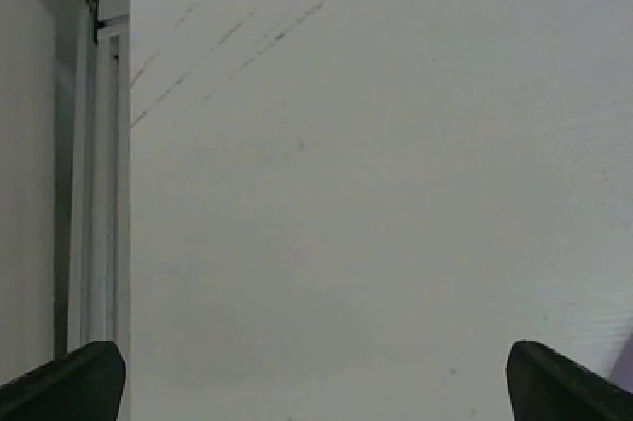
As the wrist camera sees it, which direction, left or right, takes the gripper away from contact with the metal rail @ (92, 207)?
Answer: Right.
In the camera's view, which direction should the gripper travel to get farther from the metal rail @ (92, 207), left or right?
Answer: Right.
